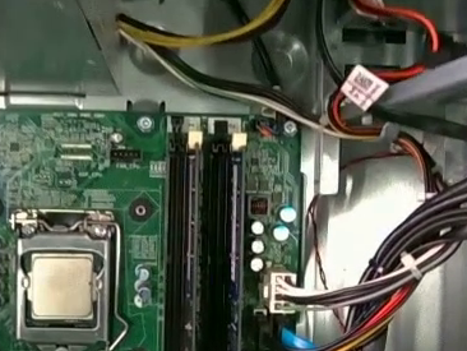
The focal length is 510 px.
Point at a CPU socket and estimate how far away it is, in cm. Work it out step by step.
Location: (69, 255)
Endpoints: (65, 211), (65, 345)
Apparent span = 345 − 211 = 134 px
True span ≈ 6.6 cm
Distance from the camera = focal length × true span / apparent span = 510 × 6.6 / 134 = 25.1 cm
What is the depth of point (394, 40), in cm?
26.2
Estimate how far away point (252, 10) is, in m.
0.266
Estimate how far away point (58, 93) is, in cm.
25.8
